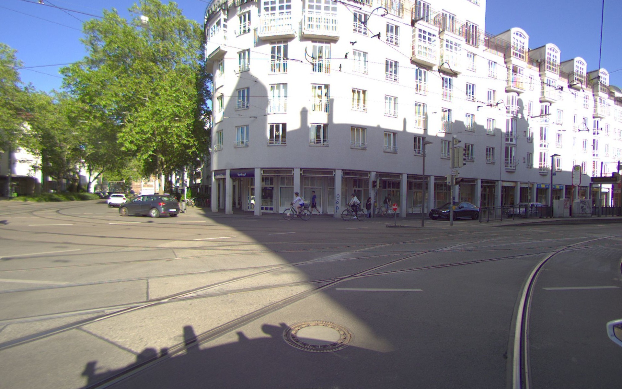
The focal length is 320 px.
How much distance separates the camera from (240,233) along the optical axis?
31.9 feet

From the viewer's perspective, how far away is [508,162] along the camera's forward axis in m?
35.2

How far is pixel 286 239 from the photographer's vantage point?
863 centimetres

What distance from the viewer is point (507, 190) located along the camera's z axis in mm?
39013

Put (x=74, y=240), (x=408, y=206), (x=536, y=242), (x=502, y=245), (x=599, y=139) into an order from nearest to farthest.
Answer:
(x=74, y=240) → (x=502, y=245) → (x=536, y=242) → (x=408, y=206) → (x=599, y=139)

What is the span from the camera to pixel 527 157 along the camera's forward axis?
35.7 metres

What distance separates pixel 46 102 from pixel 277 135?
35.6 metres

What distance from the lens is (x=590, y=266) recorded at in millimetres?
6218

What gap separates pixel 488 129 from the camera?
32.2m

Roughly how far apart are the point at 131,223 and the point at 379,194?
70.0 feet

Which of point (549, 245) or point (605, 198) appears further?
point (605, 198)

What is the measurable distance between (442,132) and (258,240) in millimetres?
24957

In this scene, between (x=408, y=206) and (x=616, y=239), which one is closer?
(x=616, y=239)

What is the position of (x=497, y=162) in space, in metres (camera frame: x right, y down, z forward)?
(18.97, -3.40, 32.83)

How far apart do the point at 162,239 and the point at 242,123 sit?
59.0 ft

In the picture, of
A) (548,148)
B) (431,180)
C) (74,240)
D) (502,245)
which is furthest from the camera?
(548,148)

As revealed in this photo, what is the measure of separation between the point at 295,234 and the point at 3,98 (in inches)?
1684

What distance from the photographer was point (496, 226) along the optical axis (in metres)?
16.2

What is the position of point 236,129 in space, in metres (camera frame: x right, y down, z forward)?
(-6.03, -5.07, 24.92)

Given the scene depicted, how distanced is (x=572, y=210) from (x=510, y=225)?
12.5 metres

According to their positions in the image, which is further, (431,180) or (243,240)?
(431,180)

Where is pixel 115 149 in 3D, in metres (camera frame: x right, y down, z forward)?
(-29.69, -6.78, 47.76)

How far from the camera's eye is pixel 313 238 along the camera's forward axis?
29.8 ft
